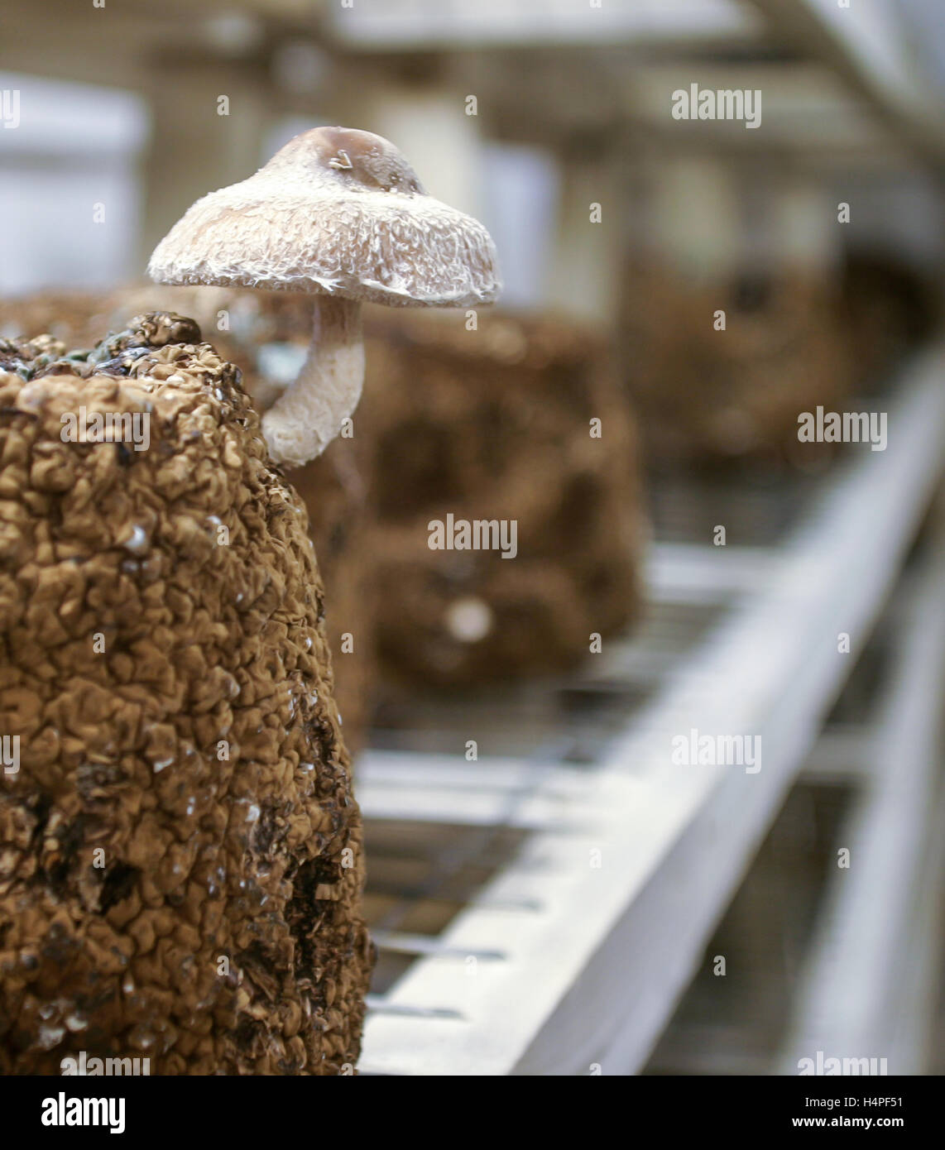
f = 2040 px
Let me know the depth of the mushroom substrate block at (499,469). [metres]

It's roughly 0.850 m from the lens.

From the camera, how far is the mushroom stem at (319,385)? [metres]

0.425 m or so.

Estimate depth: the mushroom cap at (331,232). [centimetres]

It's roughly 39.7 cm from the lens.

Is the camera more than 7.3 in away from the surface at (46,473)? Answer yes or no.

Yes.

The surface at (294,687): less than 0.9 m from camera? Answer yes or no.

Yes.

